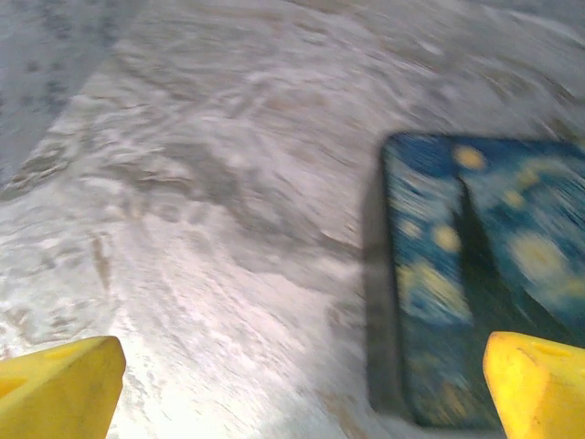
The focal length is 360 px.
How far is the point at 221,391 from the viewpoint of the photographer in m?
0.244

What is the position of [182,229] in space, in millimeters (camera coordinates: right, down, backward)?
(-90, 8, -297)

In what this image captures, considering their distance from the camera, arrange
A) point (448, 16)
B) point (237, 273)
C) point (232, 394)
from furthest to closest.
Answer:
point (448, 16) → point (237, 273) → point (232, 394)

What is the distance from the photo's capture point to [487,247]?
0.204 meters

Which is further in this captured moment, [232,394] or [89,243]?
[89,243]

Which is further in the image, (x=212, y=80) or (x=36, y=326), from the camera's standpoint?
(x=212, y=80)

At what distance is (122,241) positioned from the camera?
29.0cm

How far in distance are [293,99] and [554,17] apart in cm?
35.1

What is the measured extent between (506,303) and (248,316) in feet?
0.552

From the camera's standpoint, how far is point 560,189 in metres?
0.223

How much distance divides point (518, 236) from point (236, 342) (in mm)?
197

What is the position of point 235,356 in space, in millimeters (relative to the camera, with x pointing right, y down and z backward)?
(-39, 97, -255)

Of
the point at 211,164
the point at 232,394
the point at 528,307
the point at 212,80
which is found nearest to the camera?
the point at 528,307

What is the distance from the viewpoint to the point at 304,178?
1.055 ft

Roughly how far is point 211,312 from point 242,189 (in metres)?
0.108

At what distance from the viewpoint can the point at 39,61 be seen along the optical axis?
35.6cm

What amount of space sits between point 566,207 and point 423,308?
11.6 centimetres

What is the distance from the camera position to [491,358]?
0.294ft

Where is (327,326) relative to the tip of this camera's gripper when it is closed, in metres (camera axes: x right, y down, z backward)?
(0.026, 0.045, -0.172)

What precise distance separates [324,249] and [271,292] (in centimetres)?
5.5

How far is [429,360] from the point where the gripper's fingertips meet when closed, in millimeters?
113

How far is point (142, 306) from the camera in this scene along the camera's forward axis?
267 mm

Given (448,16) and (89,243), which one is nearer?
(89,243)

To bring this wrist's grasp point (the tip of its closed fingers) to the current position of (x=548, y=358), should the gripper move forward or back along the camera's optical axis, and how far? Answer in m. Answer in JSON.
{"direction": "back", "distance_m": 0.020}

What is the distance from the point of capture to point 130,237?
292 millimetres

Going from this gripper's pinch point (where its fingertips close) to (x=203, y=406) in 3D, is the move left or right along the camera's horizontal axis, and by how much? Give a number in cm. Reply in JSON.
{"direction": "left", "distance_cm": 6.1}

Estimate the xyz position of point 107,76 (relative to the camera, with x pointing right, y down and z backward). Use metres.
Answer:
(-0.191, -0.149, -0.370)
